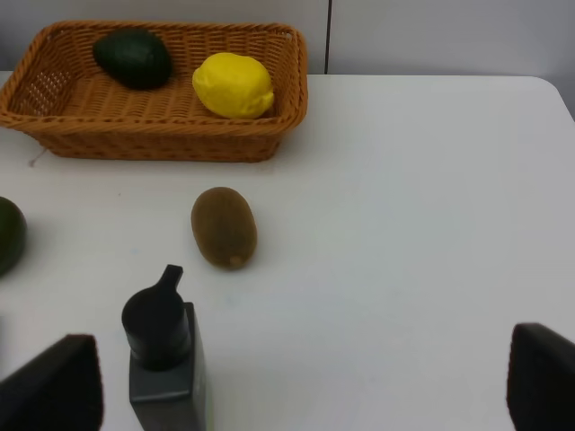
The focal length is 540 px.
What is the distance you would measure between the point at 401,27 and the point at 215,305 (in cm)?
40.9

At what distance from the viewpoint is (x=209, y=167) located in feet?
1.844

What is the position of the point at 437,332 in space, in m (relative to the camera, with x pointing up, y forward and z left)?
(-0.087, 0.421, -0.117)

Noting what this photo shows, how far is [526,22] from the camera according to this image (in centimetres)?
63.4

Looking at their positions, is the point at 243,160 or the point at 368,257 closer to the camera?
the point at 368,257

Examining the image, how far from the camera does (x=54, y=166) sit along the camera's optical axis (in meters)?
0.564

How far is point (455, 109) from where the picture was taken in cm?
62.8

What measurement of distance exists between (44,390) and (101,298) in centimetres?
37.0

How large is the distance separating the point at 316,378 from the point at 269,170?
0.236 meters

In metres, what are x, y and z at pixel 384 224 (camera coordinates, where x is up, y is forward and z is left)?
(-0.004, 0.502, -0.093)

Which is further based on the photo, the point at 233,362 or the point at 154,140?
the point at 154,140

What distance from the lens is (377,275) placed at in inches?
18.13

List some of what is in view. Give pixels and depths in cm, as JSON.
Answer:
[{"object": "kiwi", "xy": [223, 227], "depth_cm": 44.5}, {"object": "pump bottle", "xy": [163, 360], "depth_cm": 27.5}]

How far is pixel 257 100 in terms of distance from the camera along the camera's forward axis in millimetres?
558

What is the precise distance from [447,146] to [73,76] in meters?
0.438

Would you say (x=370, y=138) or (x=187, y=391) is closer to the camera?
(x=187, y=391)

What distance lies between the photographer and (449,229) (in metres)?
0.497

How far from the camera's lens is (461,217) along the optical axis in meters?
0.506
